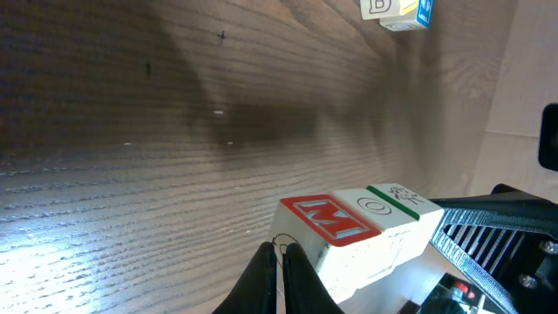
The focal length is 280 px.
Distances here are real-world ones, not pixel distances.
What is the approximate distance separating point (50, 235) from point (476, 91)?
68.1 cm

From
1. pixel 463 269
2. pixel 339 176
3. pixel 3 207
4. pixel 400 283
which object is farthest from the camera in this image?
pixel 400 283

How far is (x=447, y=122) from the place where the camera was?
17.80 inches

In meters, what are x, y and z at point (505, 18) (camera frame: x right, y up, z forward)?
(0.491, 0.304, 0.614)

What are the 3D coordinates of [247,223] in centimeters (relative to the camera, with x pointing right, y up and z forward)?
(-2.1, -4.0, 17.3)

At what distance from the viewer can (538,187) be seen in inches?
27.17

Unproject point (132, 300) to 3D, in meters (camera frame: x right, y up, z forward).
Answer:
(-0.068, -0.066, 0.129)

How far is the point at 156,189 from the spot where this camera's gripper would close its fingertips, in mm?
66

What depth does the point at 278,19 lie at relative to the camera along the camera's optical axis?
15.5cm

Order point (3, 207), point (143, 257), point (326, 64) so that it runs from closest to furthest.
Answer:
point (3, 207) → point (143, 257) → point (326, 64)

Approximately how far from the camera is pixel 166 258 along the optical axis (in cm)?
13.8

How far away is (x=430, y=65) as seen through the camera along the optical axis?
13.36 inches

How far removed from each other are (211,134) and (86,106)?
54mm

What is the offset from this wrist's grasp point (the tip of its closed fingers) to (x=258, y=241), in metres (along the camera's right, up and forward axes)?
(-0.014, -0.021, 0.089)

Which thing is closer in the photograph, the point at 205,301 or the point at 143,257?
the point at 143,257

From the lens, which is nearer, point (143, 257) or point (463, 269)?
point (143, 257)

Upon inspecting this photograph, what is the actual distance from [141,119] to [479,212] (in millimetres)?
172

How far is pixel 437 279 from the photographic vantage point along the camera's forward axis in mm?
709

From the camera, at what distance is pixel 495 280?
0.498 ft

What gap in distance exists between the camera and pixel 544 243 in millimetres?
145

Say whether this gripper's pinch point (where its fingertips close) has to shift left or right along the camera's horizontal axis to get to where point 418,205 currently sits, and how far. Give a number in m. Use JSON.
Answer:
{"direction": "right", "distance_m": 0.066}

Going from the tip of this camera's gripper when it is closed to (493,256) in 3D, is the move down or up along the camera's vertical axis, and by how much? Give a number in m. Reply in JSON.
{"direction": "down", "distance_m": 0.021}

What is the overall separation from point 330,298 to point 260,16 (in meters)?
0.136

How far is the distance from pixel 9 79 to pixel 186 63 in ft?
0.193

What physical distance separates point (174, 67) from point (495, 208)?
0.569 feet

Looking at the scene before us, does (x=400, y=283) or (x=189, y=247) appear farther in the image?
(x=400, y=283)

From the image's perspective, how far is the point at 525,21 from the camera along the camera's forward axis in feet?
2.245
